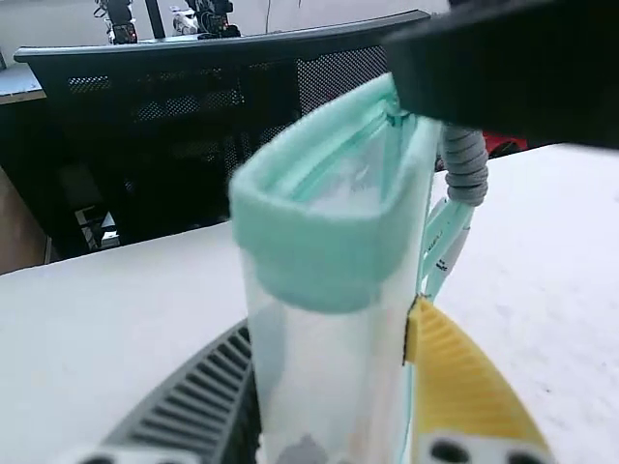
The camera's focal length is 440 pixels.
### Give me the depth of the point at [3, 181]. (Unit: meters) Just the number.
1.080

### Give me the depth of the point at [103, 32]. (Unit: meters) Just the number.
1.494

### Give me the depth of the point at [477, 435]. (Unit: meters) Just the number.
0.101

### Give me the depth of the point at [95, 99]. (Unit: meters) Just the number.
0.472

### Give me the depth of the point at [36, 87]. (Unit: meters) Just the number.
1.191

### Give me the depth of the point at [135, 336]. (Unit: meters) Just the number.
0.347

